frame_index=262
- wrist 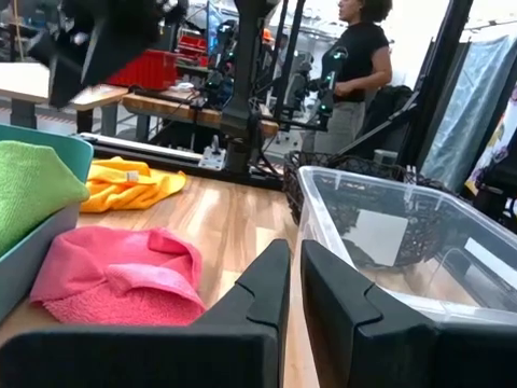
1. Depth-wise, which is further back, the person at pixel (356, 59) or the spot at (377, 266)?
The person at pixel (356, 59).
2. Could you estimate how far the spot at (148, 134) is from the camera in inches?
Approximately 85.9 inches.
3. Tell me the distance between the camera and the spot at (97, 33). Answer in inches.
Approximately 11.1 inches.
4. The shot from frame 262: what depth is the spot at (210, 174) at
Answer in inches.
Approximately 29.7 inches.
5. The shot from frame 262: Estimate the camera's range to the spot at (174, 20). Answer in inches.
Approximately 12.5 inches.
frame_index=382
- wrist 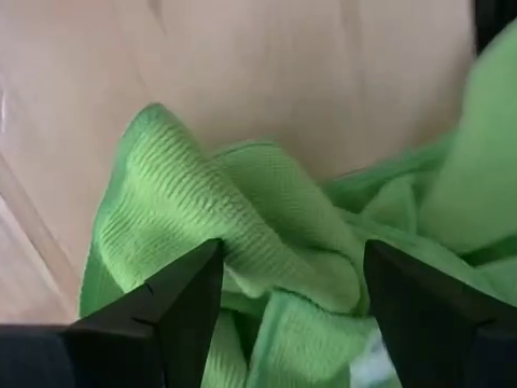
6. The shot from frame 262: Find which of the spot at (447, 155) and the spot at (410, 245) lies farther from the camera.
The spot at (447, 155).
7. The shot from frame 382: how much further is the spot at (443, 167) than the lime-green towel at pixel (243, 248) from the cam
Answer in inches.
Approximately 1.5 inches.
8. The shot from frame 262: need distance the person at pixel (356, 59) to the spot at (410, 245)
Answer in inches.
Approximately 74.0 inches.
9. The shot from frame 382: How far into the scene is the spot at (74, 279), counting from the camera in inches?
Approximately 7.5 inches.
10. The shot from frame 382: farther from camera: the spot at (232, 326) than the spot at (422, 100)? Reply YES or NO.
NO.
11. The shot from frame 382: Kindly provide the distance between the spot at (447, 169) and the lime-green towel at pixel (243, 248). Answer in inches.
Approximately 3.7 inches.
